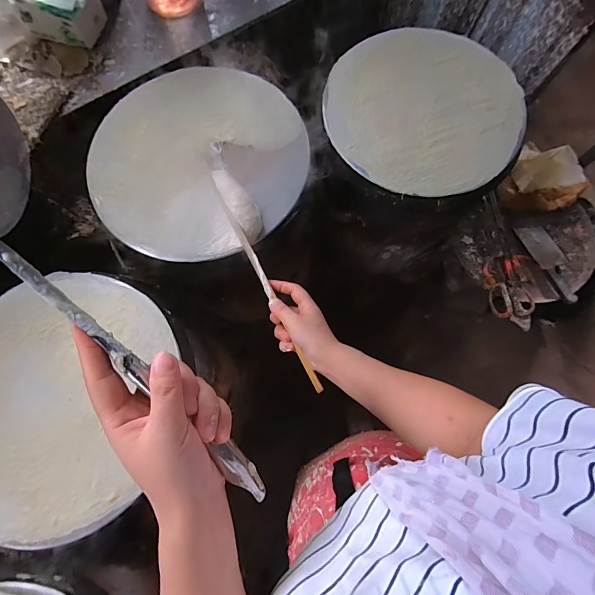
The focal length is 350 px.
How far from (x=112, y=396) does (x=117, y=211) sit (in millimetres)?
426

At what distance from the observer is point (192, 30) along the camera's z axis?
2.199 ft

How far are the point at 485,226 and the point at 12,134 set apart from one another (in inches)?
41.08

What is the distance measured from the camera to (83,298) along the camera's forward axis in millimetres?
536

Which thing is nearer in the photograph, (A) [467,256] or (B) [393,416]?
(B) [393,416]

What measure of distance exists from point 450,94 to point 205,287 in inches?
24.49

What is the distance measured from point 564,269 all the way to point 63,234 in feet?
5.109

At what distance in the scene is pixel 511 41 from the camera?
759mm

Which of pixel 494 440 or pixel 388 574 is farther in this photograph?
pixel 494 440

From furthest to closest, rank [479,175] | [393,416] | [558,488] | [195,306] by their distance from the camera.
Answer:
[195,306], [479,175], [393,416], [558,488]

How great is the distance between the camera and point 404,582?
0.228m

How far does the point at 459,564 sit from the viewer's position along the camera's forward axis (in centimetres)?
20.1

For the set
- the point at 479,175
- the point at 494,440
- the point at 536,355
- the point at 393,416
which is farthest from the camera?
the point at 536,355

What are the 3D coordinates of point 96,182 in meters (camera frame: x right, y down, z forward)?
(-0.334, -0.192, 0.581)

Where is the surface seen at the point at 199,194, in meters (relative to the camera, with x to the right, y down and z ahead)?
(-0.157, -0.165, 0.561)

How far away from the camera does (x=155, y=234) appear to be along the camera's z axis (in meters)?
0.554

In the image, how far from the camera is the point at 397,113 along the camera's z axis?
642 mm

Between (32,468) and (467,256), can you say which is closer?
(32,468)

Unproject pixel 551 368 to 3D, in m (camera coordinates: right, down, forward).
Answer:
(0.944, 0.265, 1.298)

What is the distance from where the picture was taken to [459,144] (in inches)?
24.53

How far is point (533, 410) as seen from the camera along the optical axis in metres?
0.270

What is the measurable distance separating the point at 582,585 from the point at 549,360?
4.635 ft

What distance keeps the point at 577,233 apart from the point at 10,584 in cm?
138.4
